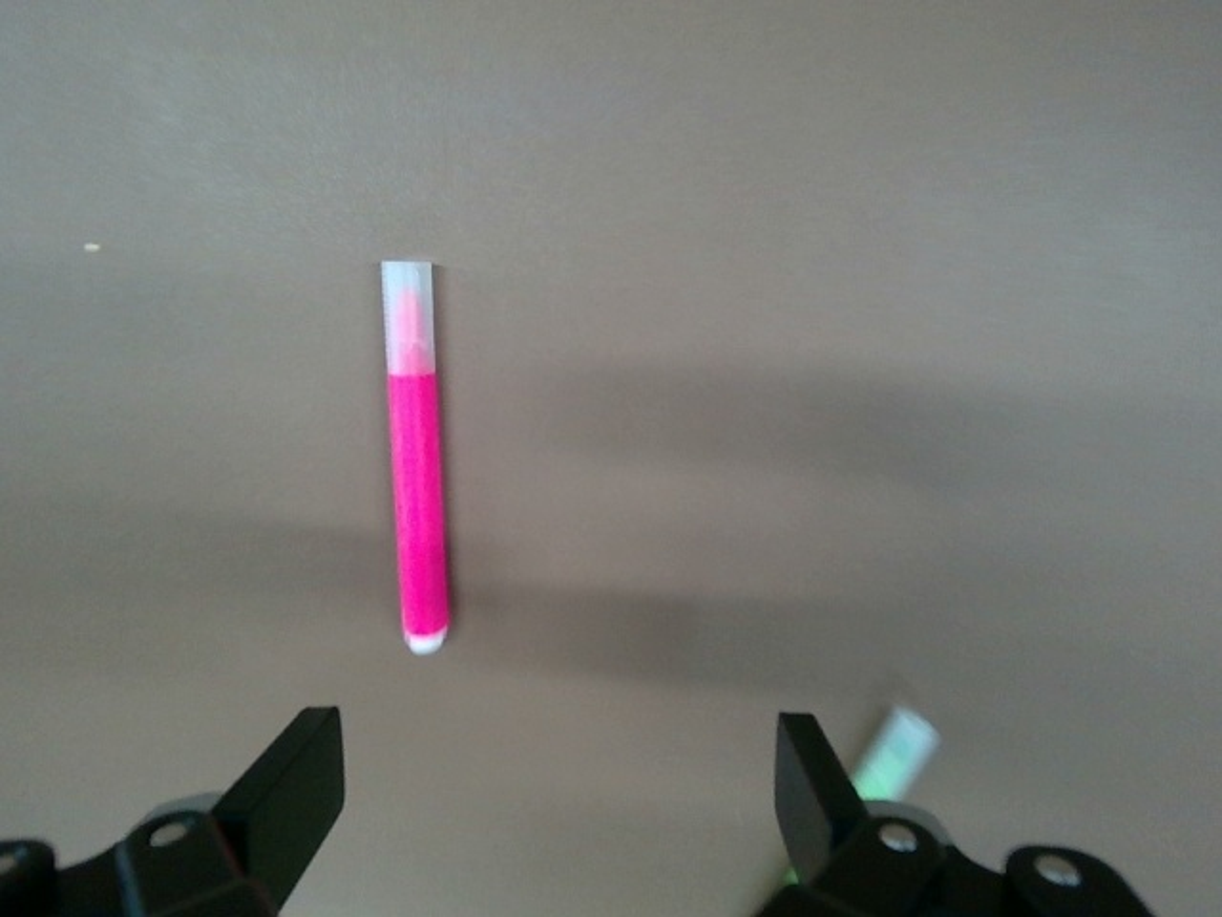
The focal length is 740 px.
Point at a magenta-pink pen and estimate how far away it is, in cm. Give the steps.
Pixel: (405, 277)
Edges: (406, 263), (425, 652)
Span in pixels = √((425 - 406)² + (652 - 263)²) = 389 px
Real span ≈ 13.3 cm
Depth = focal length · real span / span in pixels = 740 · 13.3 / 389 = 25.3 cm
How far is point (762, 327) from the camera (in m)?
0.25
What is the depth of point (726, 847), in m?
0.30
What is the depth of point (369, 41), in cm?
22.2
